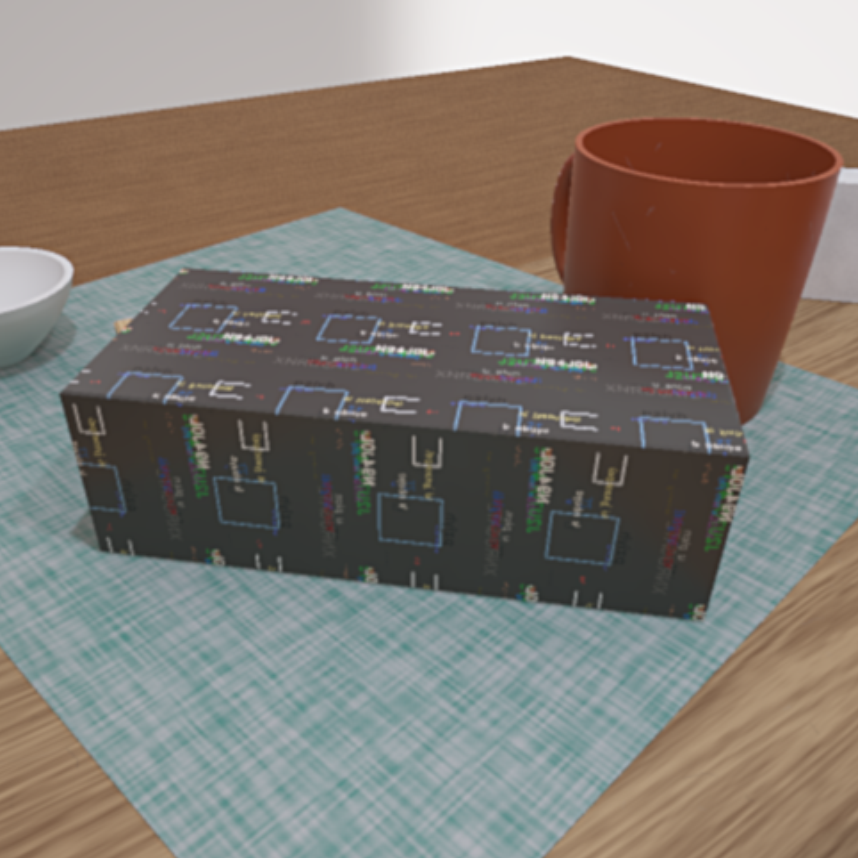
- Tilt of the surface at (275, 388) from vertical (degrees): 90
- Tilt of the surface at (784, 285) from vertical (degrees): 2
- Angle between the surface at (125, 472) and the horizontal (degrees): 90
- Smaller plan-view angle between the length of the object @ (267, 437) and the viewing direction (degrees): 82
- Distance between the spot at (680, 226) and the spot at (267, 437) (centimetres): 16.4
